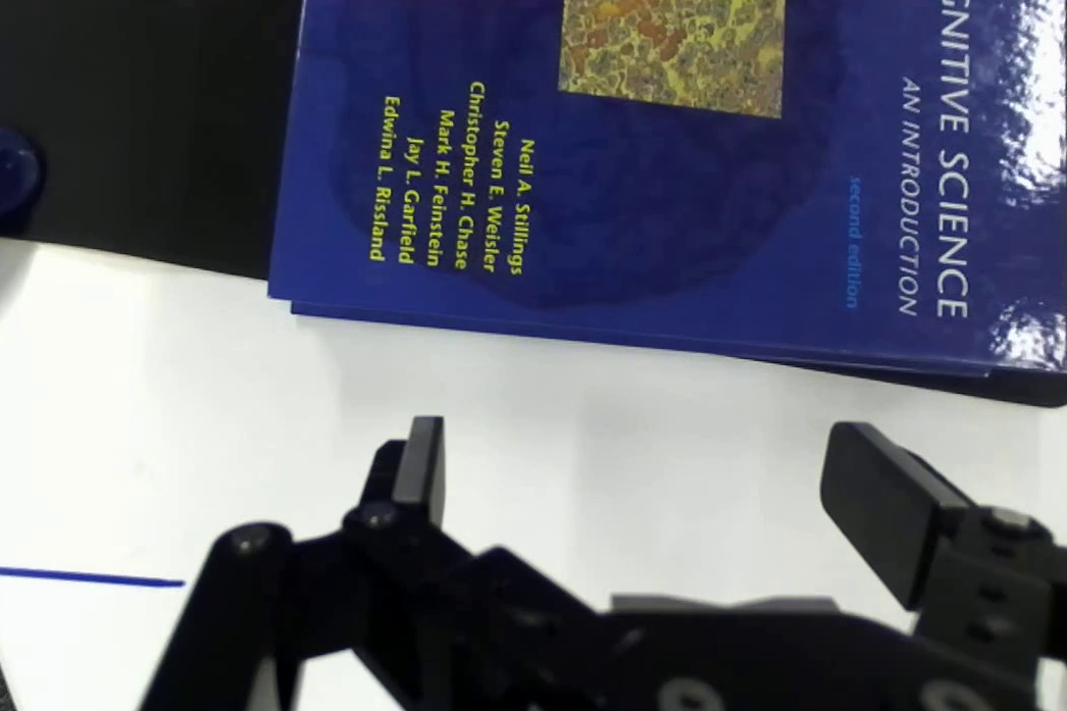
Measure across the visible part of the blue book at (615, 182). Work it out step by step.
Real size ≈ 25.6 cm
Edge pixels: (282, 182), (1066, 182)
Apparent size = 1066 − 282 = 784 px
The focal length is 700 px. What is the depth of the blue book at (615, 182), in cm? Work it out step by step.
Depth = focal length × real size ÷ apparent size = 700 × 25.6 ÷ 784 = 22.9 cm
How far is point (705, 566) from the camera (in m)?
0.249
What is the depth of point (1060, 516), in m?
0.271
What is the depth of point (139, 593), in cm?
22.3
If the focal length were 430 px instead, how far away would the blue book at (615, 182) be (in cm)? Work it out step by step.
Depth = focal length × real size ÷ apparent size = 430 × 25.6 ÷ 784 = 14.0 cm
